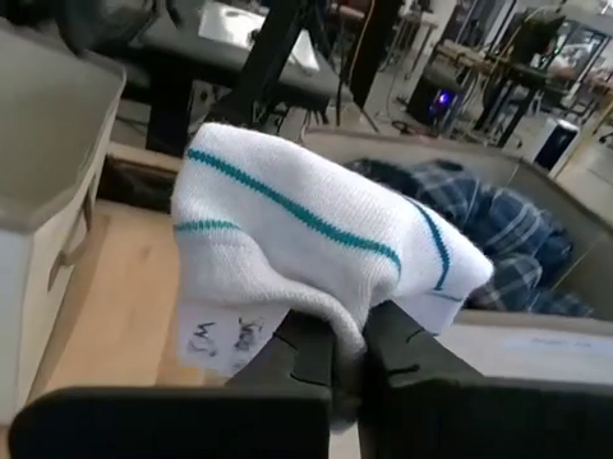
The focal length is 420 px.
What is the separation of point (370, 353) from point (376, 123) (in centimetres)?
407.7

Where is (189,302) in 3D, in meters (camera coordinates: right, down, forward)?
(-0.028, 0.017, 0.097)

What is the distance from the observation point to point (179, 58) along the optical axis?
2.712 feet

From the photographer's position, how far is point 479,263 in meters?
0.104

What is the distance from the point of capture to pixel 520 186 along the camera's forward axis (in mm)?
527

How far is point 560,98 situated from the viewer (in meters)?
4.104

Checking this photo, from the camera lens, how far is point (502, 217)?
1.226 feet

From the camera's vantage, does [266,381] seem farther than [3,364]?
No

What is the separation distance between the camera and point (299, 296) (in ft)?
0.283

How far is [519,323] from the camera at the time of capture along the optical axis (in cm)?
27.2

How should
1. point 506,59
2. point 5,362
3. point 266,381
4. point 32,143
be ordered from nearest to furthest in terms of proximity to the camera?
point 266,381, point 5,362, point 32,143, point 506,59

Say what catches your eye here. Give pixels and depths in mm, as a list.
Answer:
- striped garment (342, 334): 82 mm

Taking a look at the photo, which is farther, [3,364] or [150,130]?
[150,130]

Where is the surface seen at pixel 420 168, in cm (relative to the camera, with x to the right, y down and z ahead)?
(11.2, -6.0, 41.9)

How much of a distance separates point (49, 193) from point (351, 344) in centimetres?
51.8

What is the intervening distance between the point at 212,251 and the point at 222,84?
83.8cm

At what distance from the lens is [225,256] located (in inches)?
3.59

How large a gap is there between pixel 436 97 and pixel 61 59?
4139 millimetres
